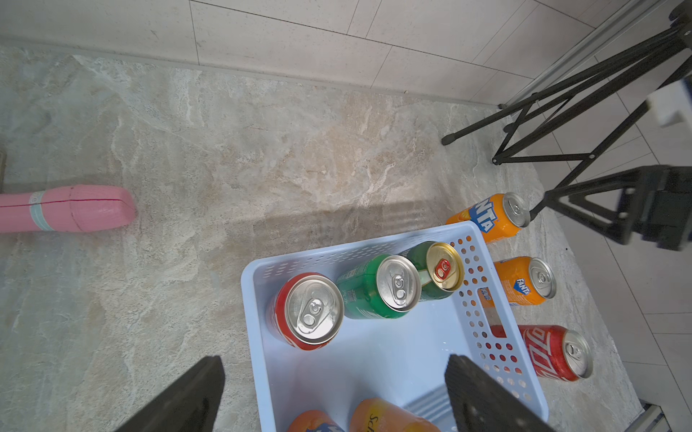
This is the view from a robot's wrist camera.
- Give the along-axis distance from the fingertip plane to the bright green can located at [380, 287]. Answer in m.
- 0.122 meters.
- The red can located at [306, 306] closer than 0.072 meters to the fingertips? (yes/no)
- No.
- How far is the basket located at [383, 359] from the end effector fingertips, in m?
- 0.266 meters.
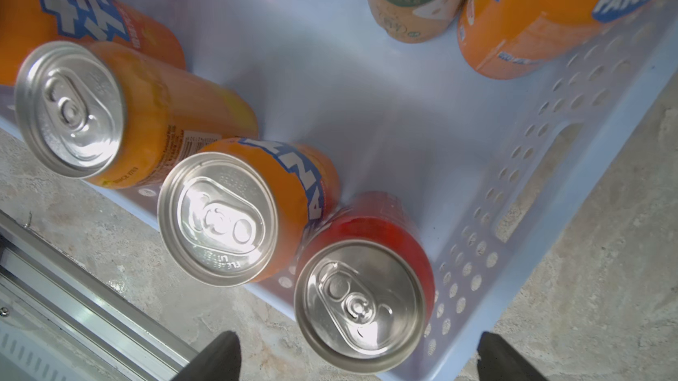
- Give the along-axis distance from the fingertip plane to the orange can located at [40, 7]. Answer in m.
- 0.092 meters.
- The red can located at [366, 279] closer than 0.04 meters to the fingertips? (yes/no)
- Yes.
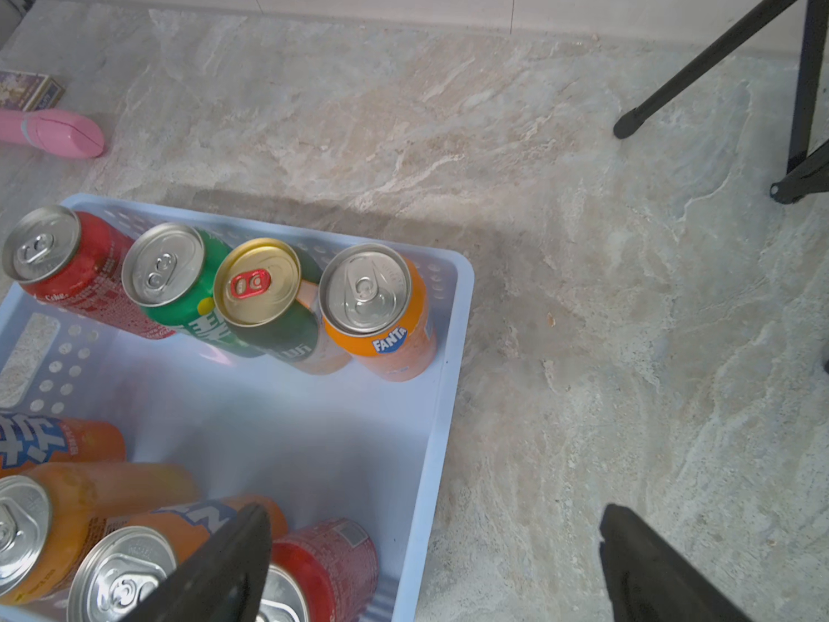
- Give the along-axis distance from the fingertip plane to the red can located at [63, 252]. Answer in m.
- 0.175 meters.
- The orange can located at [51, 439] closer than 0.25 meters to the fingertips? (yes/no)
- No.
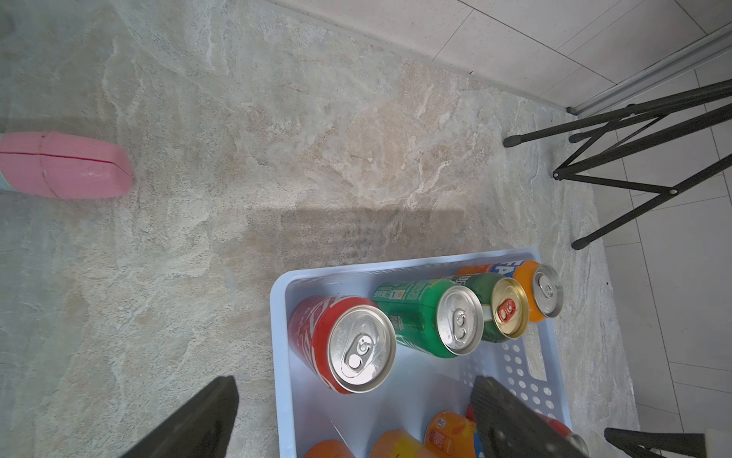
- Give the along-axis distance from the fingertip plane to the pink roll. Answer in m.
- 0.115 meters.
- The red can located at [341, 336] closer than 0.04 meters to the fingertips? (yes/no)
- No.
